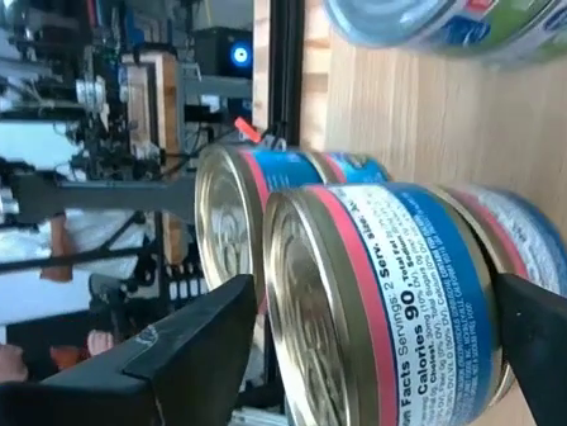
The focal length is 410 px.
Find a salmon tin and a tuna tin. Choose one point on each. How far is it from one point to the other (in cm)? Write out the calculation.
Salmon tin: at (454, 27), depth ≈ 10.9 cm
Tuna tin: at (381, 304), depth ≈ 9.8 cm
Offset in the image plane ≈ 7.5 cm
Depth offset = 10.9 − 9.8 = 1.1 cm
Total distance = √(offset in the image plane² + depth offset²) = √(7.5² + 1.1²) = 7.6 cm
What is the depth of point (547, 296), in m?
0.09
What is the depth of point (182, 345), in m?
0.07
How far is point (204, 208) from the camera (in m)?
0.22
